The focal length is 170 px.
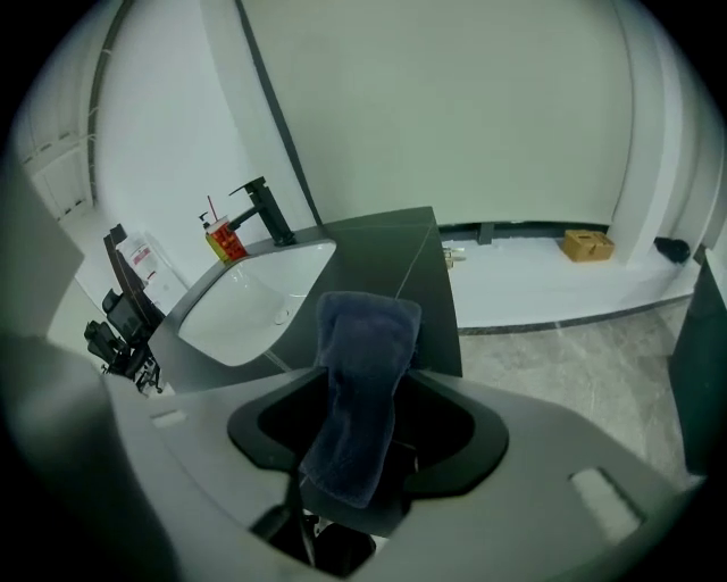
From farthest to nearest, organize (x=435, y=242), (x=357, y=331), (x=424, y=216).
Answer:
1. (x=424, y=216)
2. (x=435, y=242)
3. (x=357, y=331)

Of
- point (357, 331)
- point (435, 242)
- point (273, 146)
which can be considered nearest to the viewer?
point (357, 331)

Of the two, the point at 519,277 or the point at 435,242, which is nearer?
the point at 435,242

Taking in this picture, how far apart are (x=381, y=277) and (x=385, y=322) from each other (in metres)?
0.081

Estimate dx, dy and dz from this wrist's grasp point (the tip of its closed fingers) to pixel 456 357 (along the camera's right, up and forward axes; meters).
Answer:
(0.080, -0.005, 0.020)

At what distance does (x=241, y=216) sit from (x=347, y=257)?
0.277 meters

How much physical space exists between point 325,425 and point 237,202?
0.782 meters

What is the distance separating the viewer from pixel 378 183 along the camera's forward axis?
614mm

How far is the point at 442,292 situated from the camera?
15.1cm

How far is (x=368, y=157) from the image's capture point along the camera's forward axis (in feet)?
1.795

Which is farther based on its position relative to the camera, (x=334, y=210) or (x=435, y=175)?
(x=334, y=210)

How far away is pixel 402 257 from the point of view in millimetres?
196

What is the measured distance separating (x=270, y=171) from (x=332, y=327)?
687mm

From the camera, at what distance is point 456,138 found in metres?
0.424

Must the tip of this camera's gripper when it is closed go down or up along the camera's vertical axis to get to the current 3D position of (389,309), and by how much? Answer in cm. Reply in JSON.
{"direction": "up", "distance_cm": 3.9}

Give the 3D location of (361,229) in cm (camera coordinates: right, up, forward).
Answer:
(-1.4, 12.4, 35.0)

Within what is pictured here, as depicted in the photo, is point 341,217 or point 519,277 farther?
point 341,217

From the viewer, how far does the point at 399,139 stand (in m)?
0.477

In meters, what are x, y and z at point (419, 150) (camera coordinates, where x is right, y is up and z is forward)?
(0.180, 0.479, 0.490)

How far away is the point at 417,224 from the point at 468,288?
44.5 centimetres

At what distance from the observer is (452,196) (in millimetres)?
575

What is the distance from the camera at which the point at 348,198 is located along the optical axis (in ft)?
2.249

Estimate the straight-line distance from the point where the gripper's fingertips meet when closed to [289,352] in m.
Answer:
0.101

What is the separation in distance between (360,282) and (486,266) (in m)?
0.641

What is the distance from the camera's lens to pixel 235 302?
41.4cm

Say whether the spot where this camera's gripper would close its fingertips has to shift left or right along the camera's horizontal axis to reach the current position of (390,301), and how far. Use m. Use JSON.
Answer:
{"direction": "right", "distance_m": 0.021}

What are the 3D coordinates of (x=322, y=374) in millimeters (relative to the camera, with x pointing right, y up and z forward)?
(-25, -48, 86)
